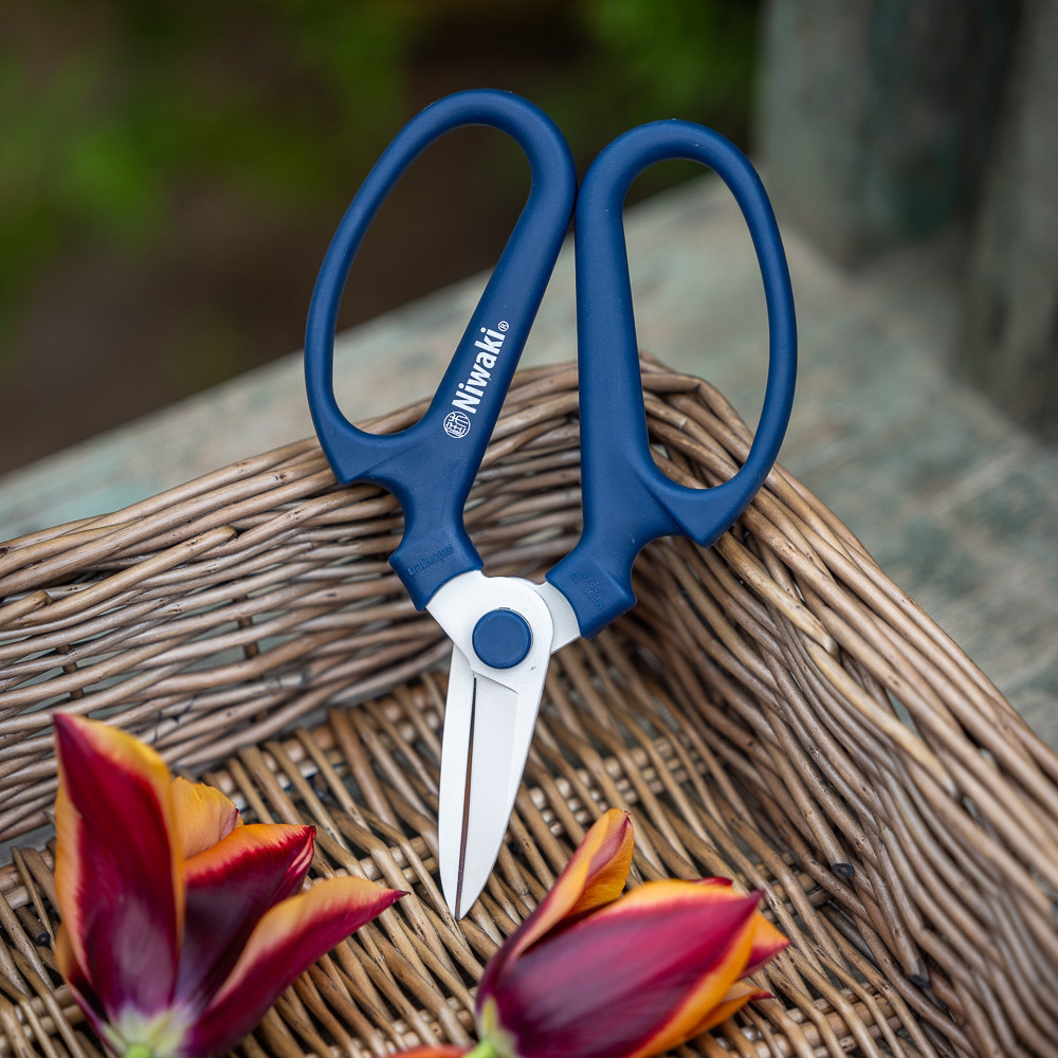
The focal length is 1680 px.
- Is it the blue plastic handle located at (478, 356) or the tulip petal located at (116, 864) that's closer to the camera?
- Going with the tulip petal.
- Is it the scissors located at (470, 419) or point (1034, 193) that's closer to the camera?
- Going with the scissors located at (470, 419).
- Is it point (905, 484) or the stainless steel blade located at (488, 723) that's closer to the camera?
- Going with the stainless steel blade located at (488, 723).
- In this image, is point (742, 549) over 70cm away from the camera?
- No.
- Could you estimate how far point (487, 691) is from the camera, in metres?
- 0.361m, roughly.
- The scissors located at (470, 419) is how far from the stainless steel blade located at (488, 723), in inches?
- Approximately 2.6in.
